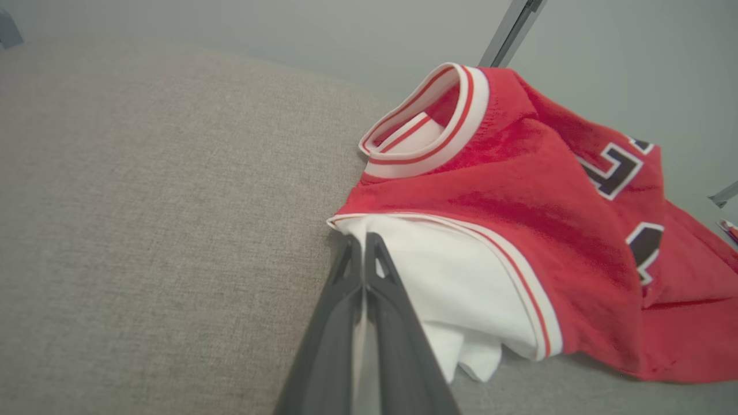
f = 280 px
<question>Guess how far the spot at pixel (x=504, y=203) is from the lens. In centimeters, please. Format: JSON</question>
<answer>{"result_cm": 15.8}</answer>
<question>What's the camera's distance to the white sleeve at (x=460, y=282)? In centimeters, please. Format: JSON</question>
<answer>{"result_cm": 12.4}</answer>
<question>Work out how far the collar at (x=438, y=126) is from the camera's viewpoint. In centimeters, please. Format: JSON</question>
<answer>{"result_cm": 18.7}</answer>
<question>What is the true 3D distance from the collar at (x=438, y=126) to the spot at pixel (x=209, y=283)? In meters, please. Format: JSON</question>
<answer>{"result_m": 0.164}</answer>
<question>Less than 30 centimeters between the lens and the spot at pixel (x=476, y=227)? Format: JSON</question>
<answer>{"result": true}</answer>
